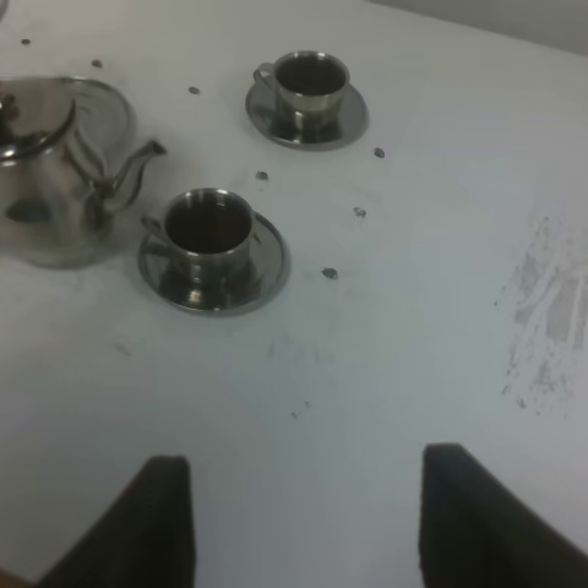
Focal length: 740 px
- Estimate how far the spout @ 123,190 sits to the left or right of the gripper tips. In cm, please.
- Left 10.0 centimeters.
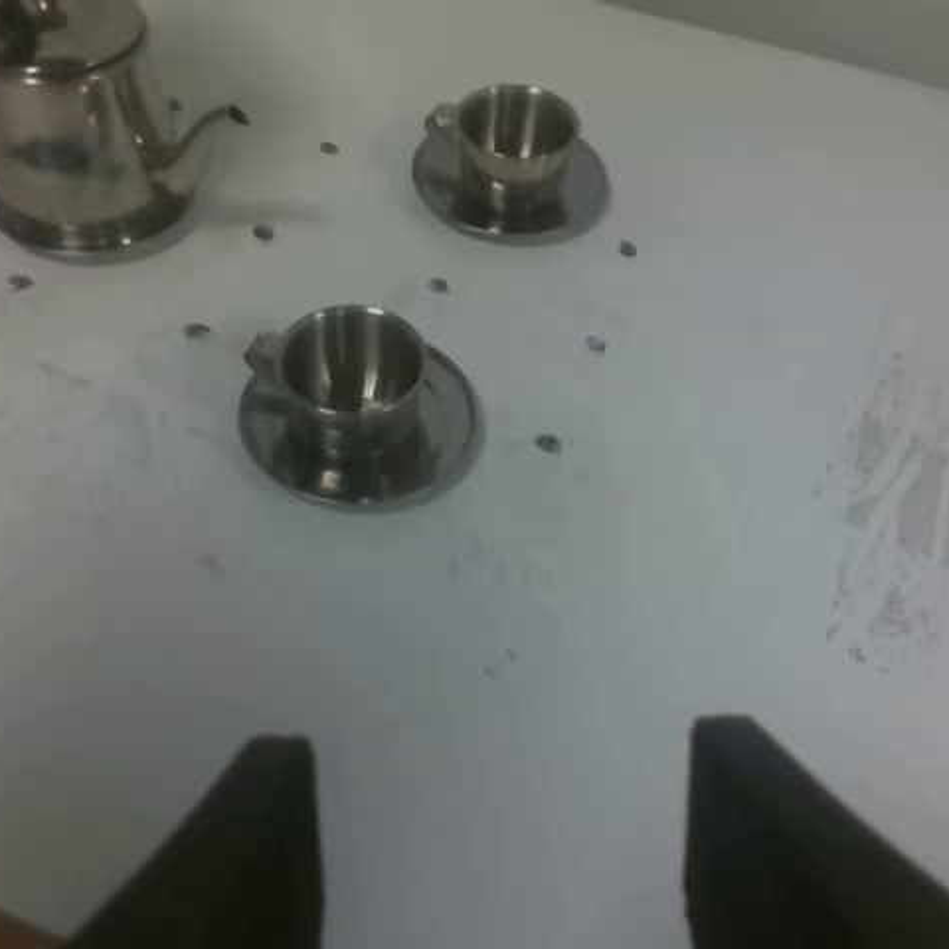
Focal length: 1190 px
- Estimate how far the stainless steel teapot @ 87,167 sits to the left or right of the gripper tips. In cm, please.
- Left 15.3 centimeters.
